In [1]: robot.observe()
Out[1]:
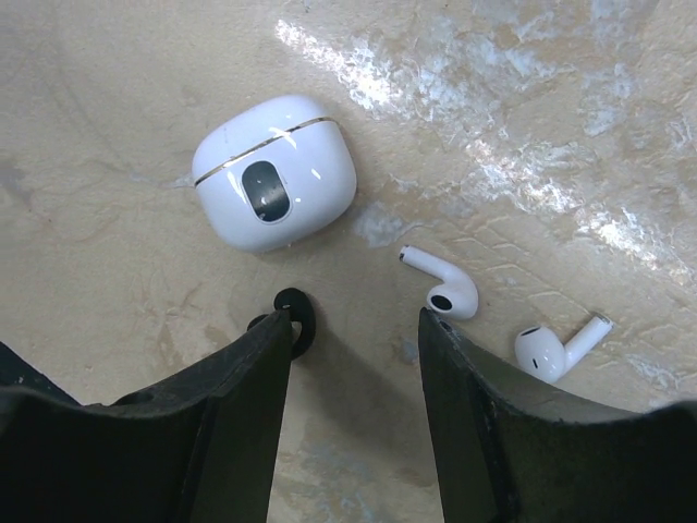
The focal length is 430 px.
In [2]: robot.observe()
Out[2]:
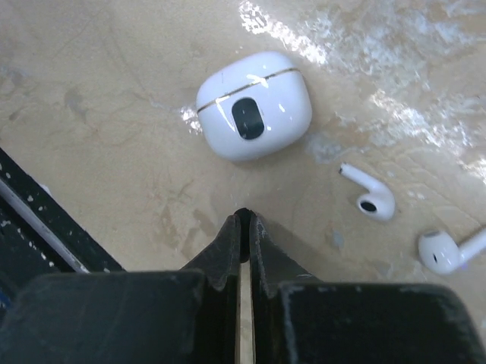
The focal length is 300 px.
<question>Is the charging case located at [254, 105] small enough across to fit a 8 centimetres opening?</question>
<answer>yes</answer>
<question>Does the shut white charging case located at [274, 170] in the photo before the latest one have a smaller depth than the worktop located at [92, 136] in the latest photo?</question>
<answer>yes</answer>
